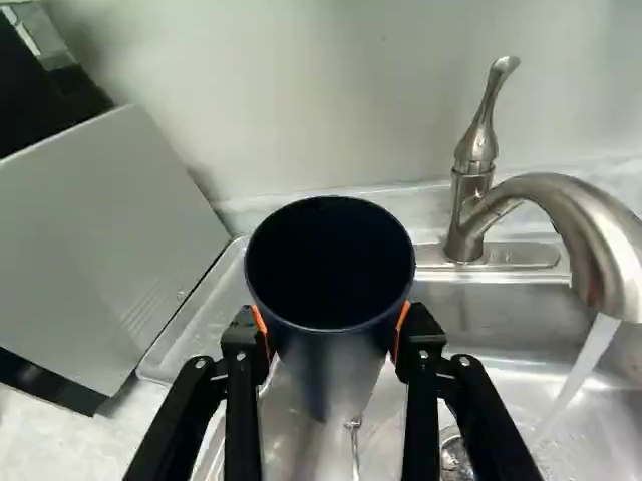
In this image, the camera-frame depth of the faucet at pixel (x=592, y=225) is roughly 15 cm.
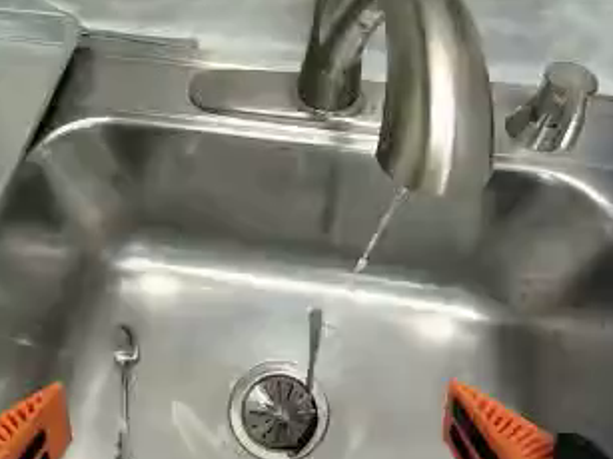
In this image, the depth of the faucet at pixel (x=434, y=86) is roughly 22 cm.
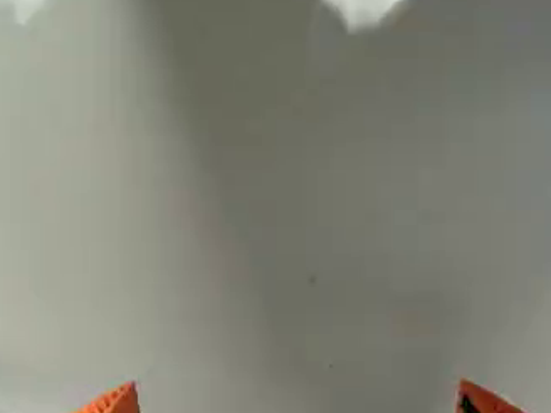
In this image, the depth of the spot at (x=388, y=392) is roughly 28 cm.
